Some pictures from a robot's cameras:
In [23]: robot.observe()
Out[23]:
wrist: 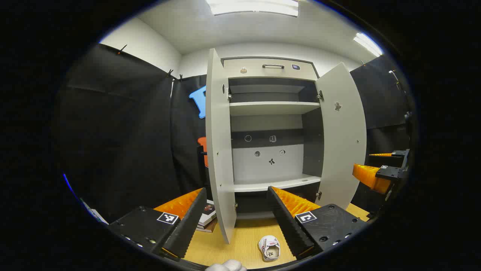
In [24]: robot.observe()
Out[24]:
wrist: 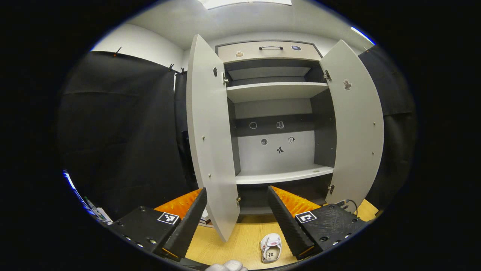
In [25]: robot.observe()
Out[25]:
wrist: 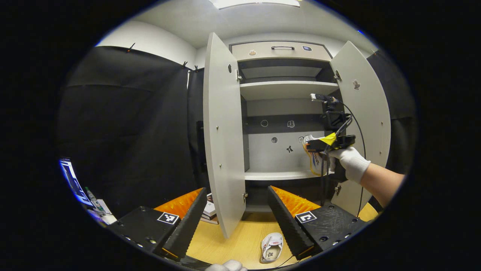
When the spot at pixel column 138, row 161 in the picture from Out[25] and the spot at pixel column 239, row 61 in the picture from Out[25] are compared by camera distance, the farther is the spot at pixel column 138, row 161 in the picture from Out[25].
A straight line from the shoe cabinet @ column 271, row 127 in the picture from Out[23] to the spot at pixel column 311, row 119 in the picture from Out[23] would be 26.4 cm long.
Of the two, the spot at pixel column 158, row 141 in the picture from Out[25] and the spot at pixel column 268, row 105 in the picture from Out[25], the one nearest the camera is the spot at pixel column 268, row 105 in the picture from Out[25].
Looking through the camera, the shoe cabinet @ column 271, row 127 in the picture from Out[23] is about 72.3 cm away.
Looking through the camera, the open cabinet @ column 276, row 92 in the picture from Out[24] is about 53.3 cm away.
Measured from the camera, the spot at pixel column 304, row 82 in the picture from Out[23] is 56.6 cm away.
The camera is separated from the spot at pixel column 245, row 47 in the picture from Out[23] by 138.1 cm.
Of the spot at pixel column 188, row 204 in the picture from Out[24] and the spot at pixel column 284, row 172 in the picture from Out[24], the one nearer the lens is the spot at pixel column 188, row 204 in the picture from Out[24].
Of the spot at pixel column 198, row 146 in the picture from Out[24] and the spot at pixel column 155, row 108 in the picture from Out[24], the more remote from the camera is the spot at pixel column 155, row 108 in the picture from Out[24].
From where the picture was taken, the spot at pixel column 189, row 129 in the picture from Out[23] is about 104.0 cm away.
